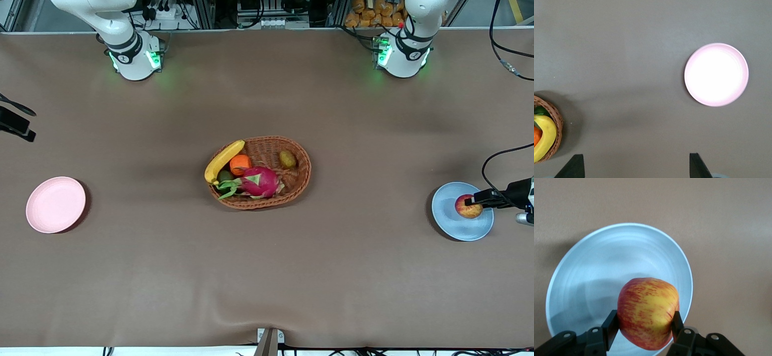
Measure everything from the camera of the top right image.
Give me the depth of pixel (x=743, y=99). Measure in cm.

The distance from the camera to pixel (x=743, y=99) is 59.2 cm.

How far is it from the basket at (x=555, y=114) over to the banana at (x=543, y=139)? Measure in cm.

The direct distance between the basket at (x=555, y=114) and the banana at (x=543, y=139) works out to 8.4 cm.

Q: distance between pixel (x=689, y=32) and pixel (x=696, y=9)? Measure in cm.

Taking depth into account, pixel (x=689, y=32) and pixel (x=696, y=9) are 7.1 cm apart.

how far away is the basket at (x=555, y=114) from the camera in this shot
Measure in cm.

In camera coordinates, the basket at (x=555, y=114) has a depth of 55.8 cm.

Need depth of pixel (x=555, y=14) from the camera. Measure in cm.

In camera coordinates, pixel (x=555, y=14) has a depth of 58.2 cm.

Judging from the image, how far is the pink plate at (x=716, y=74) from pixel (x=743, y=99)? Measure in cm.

The direct distance between the pink plate at (x=716, y=74) and pixel (x=743, y=99) works out to 12.5 cm.

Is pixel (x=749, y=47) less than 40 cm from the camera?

no

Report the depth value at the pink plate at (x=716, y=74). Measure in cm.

The pink plate at (x=716, y=74) sits 57.6 cm from the camera.

